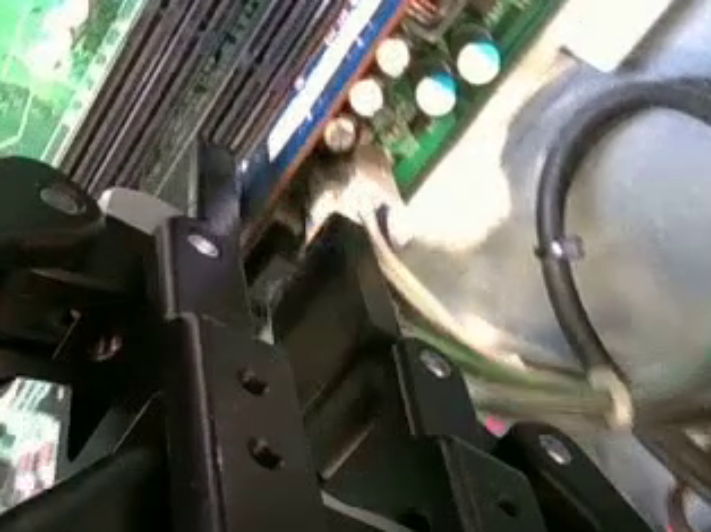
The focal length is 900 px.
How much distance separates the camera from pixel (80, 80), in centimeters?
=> Approx. 17.5 centimeters.
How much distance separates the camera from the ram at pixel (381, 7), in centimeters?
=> Approx. 14.6 centimeters.
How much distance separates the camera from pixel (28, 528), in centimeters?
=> Approx. 6.8 centimeters.
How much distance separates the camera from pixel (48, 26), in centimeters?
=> Approx. 16.9 centimeters.
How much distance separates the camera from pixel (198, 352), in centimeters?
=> Approx. 9.0 centimeters.
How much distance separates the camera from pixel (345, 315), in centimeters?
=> Approx. 12.9 centimeters.
